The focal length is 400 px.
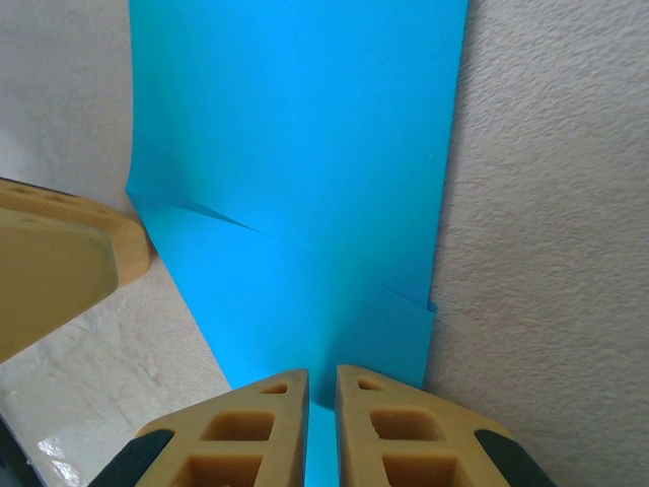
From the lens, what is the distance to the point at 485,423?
0.065 metres

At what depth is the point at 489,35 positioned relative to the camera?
61 mm

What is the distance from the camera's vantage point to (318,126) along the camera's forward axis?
0.082m

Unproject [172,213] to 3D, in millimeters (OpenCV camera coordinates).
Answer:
(-45, -8, 119)

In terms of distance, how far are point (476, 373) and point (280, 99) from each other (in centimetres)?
6.8

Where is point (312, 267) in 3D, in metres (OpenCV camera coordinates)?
(-0.002, 0.006, 0.091)

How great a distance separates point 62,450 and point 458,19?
302 millimetres

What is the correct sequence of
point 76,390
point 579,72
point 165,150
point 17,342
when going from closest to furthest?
point 579,72, point 17,342, point 165,150, point 76,390

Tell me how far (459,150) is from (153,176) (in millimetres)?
92

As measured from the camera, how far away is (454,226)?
0.233 ft

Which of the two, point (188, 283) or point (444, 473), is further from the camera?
point (188, 283)

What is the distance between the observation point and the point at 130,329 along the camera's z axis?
154mm

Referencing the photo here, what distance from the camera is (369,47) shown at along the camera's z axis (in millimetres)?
72

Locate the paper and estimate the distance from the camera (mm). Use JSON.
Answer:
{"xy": [293, 152], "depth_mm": 88}

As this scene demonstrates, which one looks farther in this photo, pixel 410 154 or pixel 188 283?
pixel 188 283

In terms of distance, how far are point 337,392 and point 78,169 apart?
13.0 cm

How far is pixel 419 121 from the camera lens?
7.0 cm

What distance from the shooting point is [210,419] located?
2.70 inches
